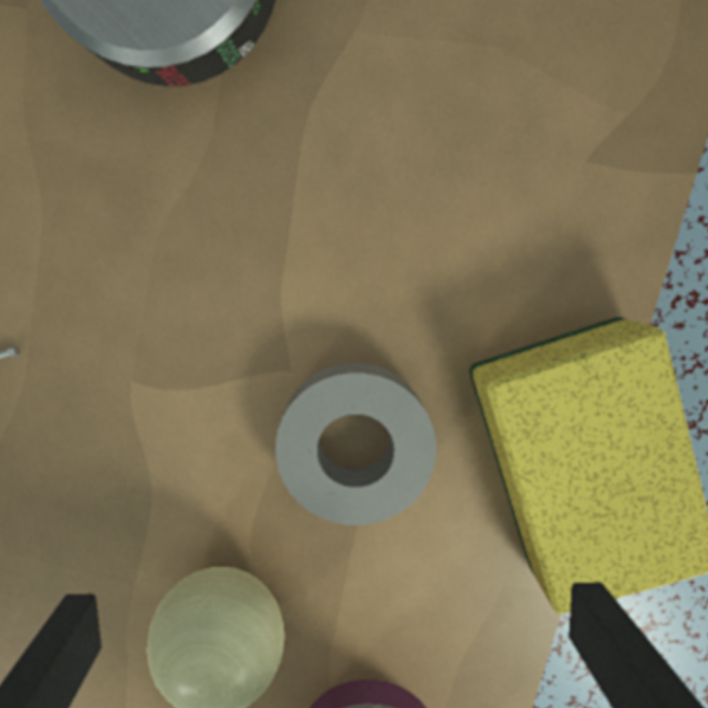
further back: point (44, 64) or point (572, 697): point (572, 697)
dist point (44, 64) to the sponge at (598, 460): 0.265 m
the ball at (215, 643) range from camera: 0.215 m
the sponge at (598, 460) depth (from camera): 0.224 m
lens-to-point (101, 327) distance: 0.240 m
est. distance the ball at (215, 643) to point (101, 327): 0.136 m
